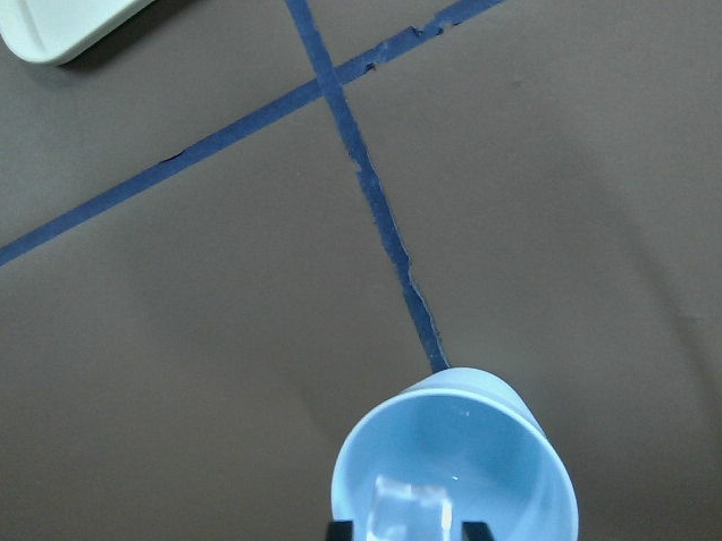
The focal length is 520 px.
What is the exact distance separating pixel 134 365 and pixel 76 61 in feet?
0.581

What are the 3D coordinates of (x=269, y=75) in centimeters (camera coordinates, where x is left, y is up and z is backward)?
(4.7, 9.9, -26.7)

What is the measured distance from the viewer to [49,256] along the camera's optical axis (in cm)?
31.0

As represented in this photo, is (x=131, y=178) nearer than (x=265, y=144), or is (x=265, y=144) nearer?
(x=265, y=144)

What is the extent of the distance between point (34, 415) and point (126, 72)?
0.211 m

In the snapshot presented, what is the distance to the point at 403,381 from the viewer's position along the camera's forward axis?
0.254 m

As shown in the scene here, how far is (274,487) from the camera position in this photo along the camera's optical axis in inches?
10.82

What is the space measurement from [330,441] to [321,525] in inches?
1.75

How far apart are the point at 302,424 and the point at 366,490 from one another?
0.258ft

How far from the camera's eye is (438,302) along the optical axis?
0.811ft

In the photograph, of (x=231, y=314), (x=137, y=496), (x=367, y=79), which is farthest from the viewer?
(x=137, y=496)

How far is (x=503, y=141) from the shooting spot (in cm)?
23.7

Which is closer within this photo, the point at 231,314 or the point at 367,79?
the point at 367,79

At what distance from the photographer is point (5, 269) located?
1.050 feet

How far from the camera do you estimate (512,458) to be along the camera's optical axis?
0.750 ft

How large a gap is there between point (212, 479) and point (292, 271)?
0.123 m

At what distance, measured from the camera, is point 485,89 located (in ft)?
0.781

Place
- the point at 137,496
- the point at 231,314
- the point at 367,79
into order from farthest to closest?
the point at 137,496 → the point at 231,314 → the point at 367,79

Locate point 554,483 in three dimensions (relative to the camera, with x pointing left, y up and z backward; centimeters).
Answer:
(-6.4, -7.1, -17.4)

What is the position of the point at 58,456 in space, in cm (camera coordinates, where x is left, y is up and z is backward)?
(18.1, -11.1, -31.4)

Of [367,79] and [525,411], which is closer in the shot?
[525,411]

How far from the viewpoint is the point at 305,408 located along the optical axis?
26.8cm

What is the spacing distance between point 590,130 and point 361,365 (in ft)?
0.491
